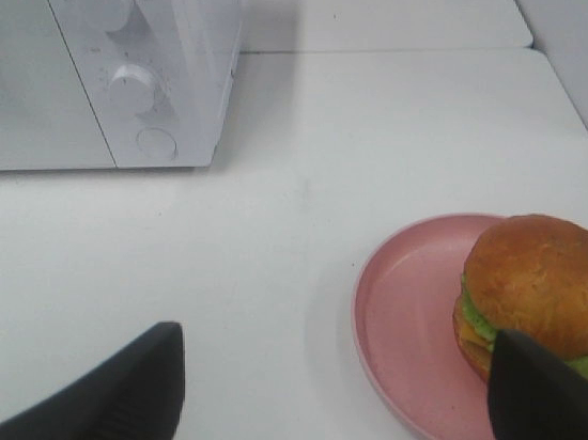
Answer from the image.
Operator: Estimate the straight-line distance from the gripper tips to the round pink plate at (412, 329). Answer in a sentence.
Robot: Distance is 298 mm.
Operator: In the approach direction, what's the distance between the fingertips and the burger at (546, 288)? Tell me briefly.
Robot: Roughly 172 mm ahead of the tips.
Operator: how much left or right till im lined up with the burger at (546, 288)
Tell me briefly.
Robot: 121 mm right.
